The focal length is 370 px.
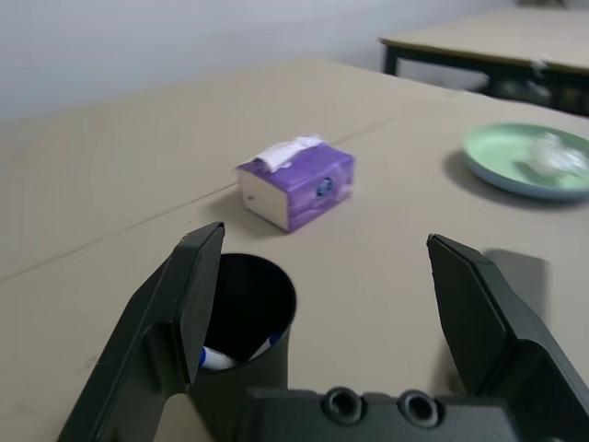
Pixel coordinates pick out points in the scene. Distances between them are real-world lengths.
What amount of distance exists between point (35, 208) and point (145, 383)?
0.545 meters

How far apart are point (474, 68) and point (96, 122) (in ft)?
4.029

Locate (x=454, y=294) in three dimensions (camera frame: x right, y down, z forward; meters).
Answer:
(0.046, 0.020, 0.104)

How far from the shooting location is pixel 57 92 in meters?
1.017

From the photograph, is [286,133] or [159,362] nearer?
[159,362]

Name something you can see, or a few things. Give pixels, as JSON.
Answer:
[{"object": "blue-capped marker", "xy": [217, 357]}]

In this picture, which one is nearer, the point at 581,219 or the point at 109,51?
the point at 581,219

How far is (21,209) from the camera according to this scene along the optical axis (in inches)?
19.77

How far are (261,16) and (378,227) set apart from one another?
127.1cm

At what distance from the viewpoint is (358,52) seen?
1.838 m

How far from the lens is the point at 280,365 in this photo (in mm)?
200

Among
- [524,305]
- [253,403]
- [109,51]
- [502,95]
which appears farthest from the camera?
[502,95]

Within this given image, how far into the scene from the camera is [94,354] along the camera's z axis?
0.311 metres

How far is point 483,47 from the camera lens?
4.312 ft

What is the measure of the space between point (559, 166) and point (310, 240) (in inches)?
14.43

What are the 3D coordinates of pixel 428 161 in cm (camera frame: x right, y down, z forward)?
(21.5, -10.0, 58.0)

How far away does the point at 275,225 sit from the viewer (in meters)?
0.453

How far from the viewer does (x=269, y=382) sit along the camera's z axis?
200 millimetres
